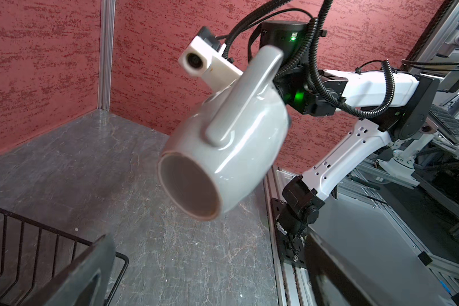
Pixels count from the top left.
Prompt: tcp to the mug at (220, 150) along the approach axis, how far
[A] 1.9 cm [B] 3.4 cm [C] 5.8 cm [D] 10.0 cm
Response: B

Prompt: Work out how far left or right the mug at (220, 150) is from the claw.
Response: right 0.7 cm

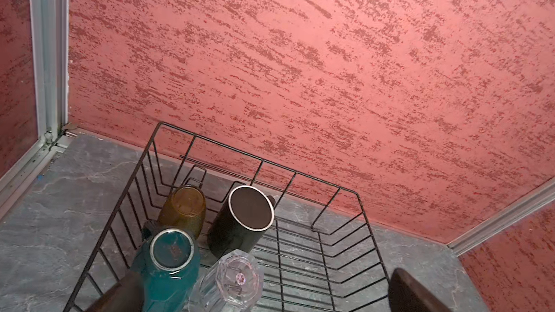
Prompt: tcp to the black mug along the approach axis, how far
[A] 37.9 cm [B] 23.1 cm [C] 14.1 cm
Response: B

Prompt: Work out how far left or right the black mug is from the claw.
[A] right 2.8 cm [B] left 2.8 cm
Response: B

